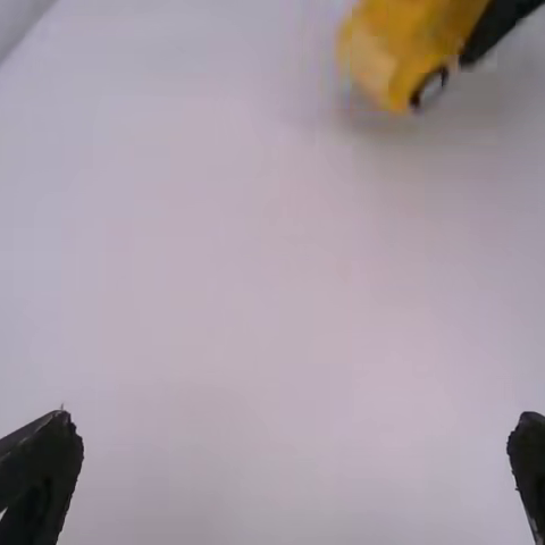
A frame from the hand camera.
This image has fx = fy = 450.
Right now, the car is 20.3 centimetres from the gripper tips.
